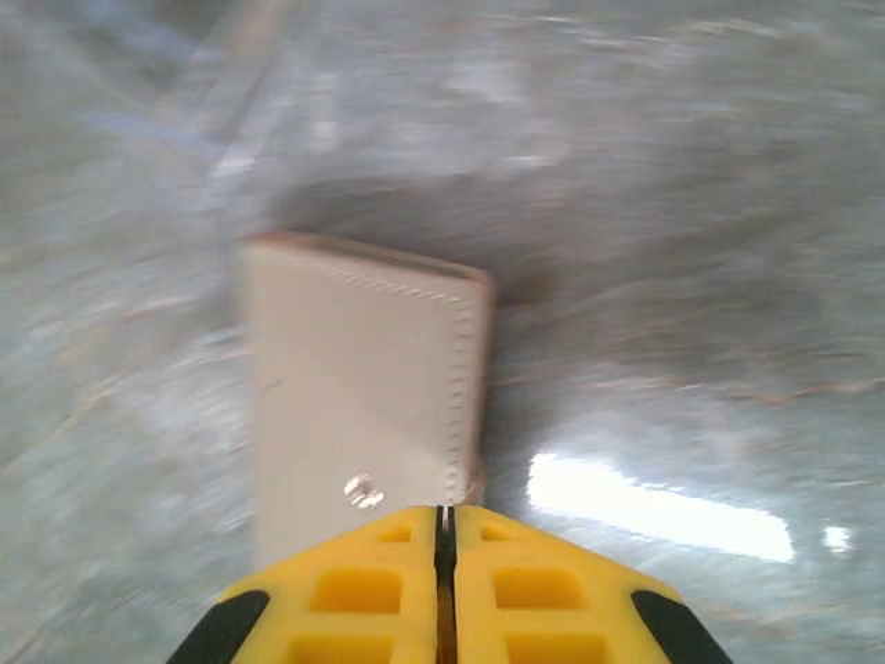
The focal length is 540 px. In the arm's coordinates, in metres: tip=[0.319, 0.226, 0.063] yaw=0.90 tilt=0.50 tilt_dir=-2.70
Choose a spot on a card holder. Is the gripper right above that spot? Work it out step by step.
Card holder: at (369, 335)
Where the gripper would land: (532, 430)
Offset right in the image ≈ -0.033 m
Offset up in the image ≈ 0.025 m
Image right, in the arm's axes = (cos(yaw), sin(yaw)) = (cos(0.90), sin(0.90)) = (0.622, 0.783)
Image up, in the arm's axes = (-sin(yaw), cos(yaw)) = (-0.783, 0.622)
Move = offset right × image right + offset up × image up = -0.033 × (0.622, 0.783) + 0.025 × (-0.783, 0.622) = (-0.040, -0.010) m
New position = tip + move = (0.319, 0.226) + (-0.040, -0.010) = (0.279, 0.216) m
Distance to move = √((-0.040)² + (-0.010)²) = 0.041 m
Lined up (within 0.02 m)? 0.041 ≥ 0.02, so no
